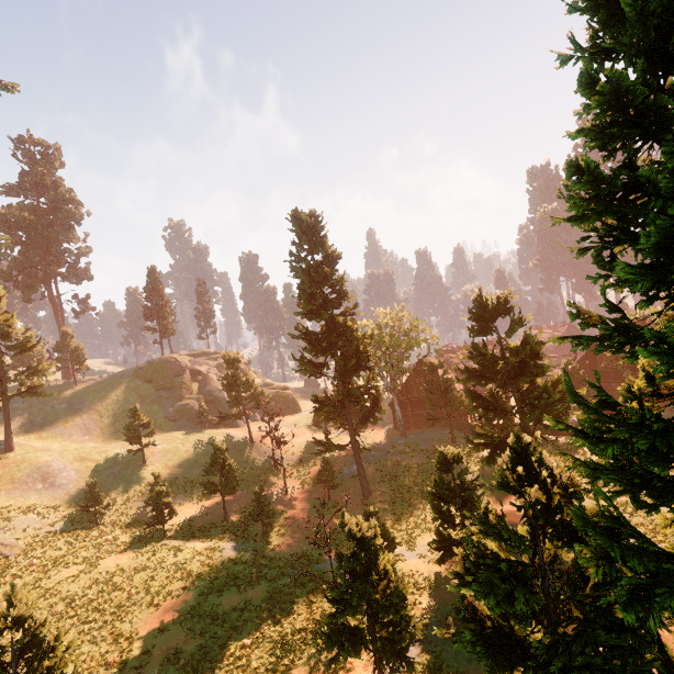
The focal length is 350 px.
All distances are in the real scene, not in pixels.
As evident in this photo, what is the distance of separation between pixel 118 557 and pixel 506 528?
24.1 m

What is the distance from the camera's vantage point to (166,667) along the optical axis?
14.1m

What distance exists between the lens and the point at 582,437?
17.7 feet

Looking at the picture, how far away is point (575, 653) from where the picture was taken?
5.94 m

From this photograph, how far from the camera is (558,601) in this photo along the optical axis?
7.06m

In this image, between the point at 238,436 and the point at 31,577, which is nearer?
the point at 31,577

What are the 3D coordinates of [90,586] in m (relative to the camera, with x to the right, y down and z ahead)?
(-13.41, 13.58, 18.71)

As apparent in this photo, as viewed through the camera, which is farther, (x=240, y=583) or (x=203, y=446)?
(x=203, y=446)

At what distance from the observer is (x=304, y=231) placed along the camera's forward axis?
28.7m

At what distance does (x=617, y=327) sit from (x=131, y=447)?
149ft

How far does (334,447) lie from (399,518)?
6.91 meters

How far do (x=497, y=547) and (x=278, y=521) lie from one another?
2298cm

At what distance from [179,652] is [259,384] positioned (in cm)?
5000

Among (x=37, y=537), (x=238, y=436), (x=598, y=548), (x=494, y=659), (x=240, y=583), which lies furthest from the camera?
(x=238, y=436)

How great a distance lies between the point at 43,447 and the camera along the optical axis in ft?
120

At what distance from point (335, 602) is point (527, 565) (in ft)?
18.5

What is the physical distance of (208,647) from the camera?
14875 millimetres

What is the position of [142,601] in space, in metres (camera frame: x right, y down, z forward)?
(-10.07, 13.64, 17.81)

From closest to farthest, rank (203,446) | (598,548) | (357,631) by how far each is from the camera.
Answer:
1. (598,548)
2. (357,631)
3. (203,446)

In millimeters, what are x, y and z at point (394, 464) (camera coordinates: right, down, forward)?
(5442, 12135, 33254)

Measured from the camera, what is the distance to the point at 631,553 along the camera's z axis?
448cm

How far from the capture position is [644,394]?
256 inches
